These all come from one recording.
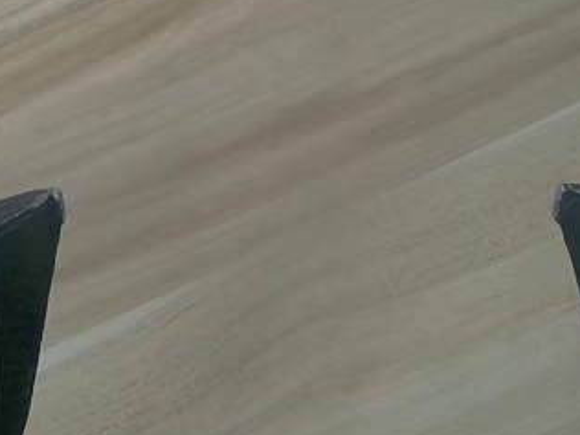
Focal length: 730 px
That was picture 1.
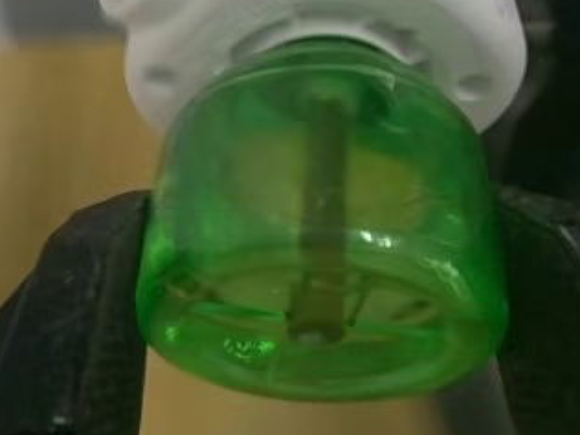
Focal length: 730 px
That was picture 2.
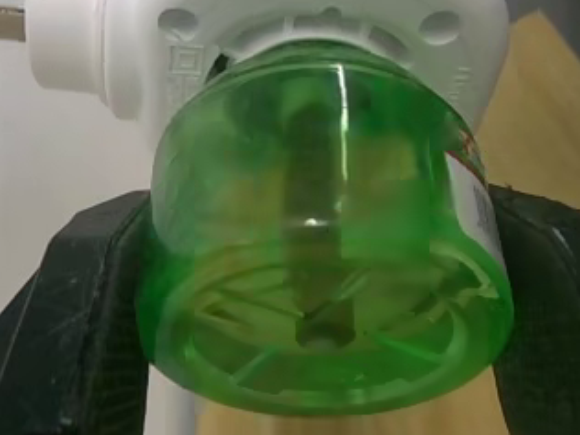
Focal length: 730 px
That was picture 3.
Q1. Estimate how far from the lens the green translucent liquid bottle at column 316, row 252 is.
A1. 73 millimetres

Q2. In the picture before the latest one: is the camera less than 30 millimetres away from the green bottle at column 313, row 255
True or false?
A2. false

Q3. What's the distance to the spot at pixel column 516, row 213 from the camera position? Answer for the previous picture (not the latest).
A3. 85 millimetres

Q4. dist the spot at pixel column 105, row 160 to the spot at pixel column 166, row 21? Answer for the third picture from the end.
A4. 55 millimetres

